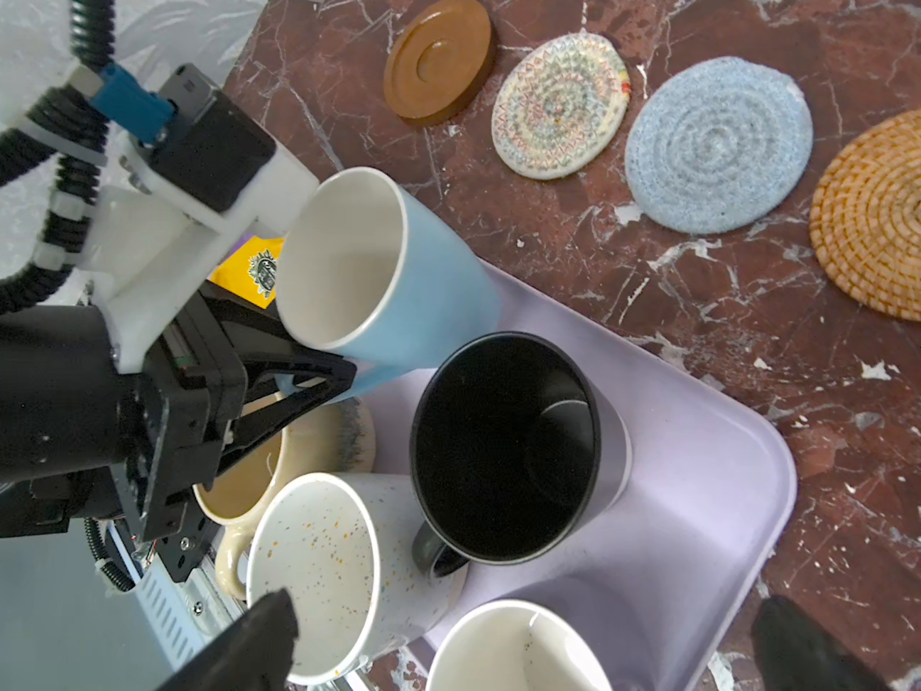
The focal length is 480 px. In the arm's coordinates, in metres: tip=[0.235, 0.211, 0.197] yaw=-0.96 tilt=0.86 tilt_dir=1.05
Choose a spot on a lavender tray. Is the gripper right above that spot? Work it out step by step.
Lavender tray: pixel (700, 488)
Spot straight below the gripper: (668, 535)
Error right in the image ≈ 0.018 m
Error up in the image ≈ 0.023 m
Image right, in the arm's axes = (cos(yaw), sin(yaw)) = (cos(-0.96), sin(-0.96)) = (0.574, -0.819)
Image up, in the arm's axes = (-sin(yaw), cos(yaw)) = (0.819, 0.574)
Move = error right × image right + error up × image up = 0.018 × (0.574, -0.819) + 0.023 × (0.819, 0.574) = (0.029, -0.002) m
Goal = tip + move = (0.235, 0.211) + (0.029, -0.002) = (0.264, 0.209) m
Length of the move = √(0.029² + (-0.002)²) = 0.029 m
Lined up (within 0.02 m)? 0.029 ≥ 0.02, so no
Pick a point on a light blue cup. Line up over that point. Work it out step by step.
Light blue cup: pixel (368, 274)
Spot straight below the gripper: (668, 535)
Error right in the image ≈ -0.138 m
Error up in the image ≈ 0.134 m
Image right, in the arm's axes = (cos(yaw), sin(yaw)) = (cos(-0.96), sin(-0.96)) = (0.574, -0.819)
Image up, in the arm's axes = (-sin(yaw), cos(yaw)) = (0.819, 0.574)
Move = error right × image right + error up × image up = -0.138 × (0.574, -0.819) + 0.134 × (0.819, 0.574) = (0.031, 0.190) m
Goal = tip + move = (0.235, 0.211) + (0.031, 0.190) = (0.266, 0.401) m
Length of the move = √(0.031² + 0.190²) = 0.193 m
Lined up already (within 0.02 m)? 0.193 ≥ 0.02, so no
